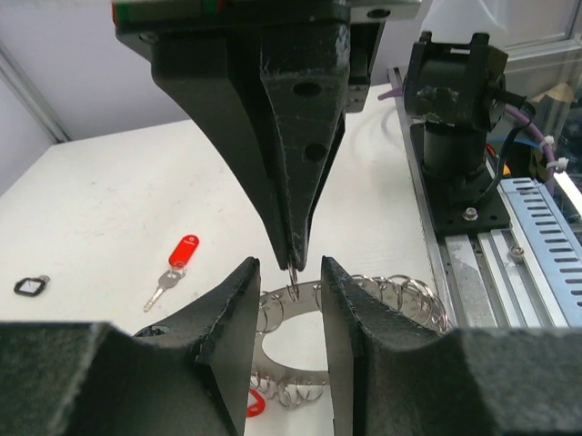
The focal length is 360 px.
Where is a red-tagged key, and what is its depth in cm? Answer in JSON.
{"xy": [178, 259], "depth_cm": 40.4}
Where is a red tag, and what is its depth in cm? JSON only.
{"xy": [255, 408], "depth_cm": 27.6}
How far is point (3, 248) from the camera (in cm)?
51.6
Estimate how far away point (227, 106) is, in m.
0.10
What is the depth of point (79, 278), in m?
0.43
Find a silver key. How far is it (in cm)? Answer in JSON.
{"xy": [170, 277], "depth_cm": 39.7}
